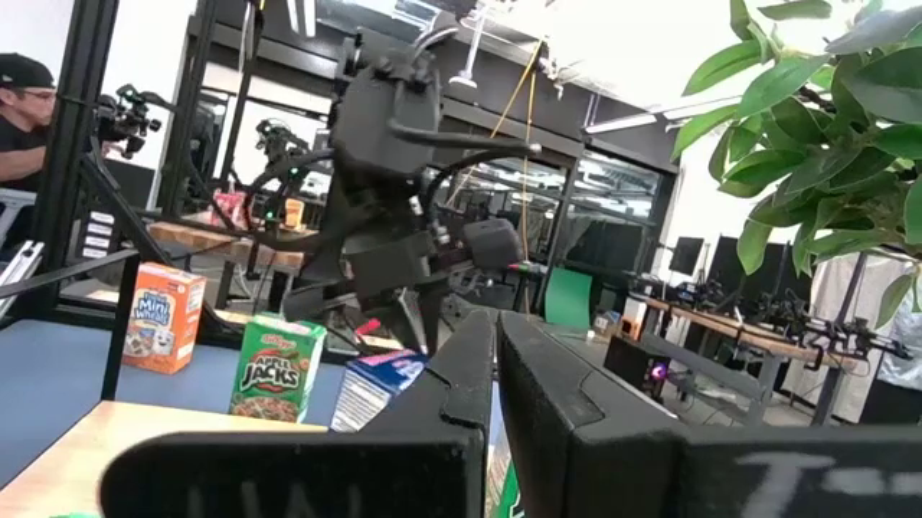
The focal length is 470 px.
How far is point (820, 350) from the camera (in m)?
2.94
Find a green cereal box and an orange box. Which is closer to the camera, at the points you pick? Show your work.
Green cereal box: at (283, 344), depth ≈ 48.0 cm
Orange box: at (167, 288), depth ≈ 56.4 cm
Comparison: 48.0 < 56.4
Closer to the camera: green cereal box
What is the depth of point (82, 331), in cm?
63.5
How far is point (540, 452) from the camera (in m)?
0.07
